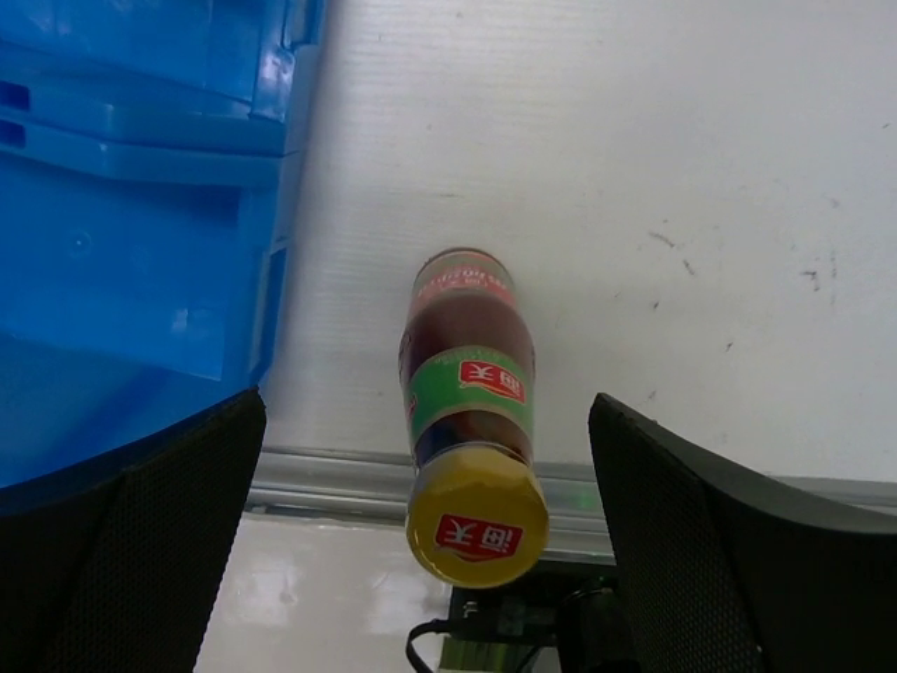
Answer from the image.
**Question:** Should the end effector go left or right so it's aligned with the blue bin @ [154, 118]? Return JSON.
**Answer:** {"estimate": "left"}

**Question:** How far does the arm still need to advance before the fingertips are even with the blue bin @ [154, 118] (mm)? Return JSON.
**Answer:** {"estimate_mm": 85}

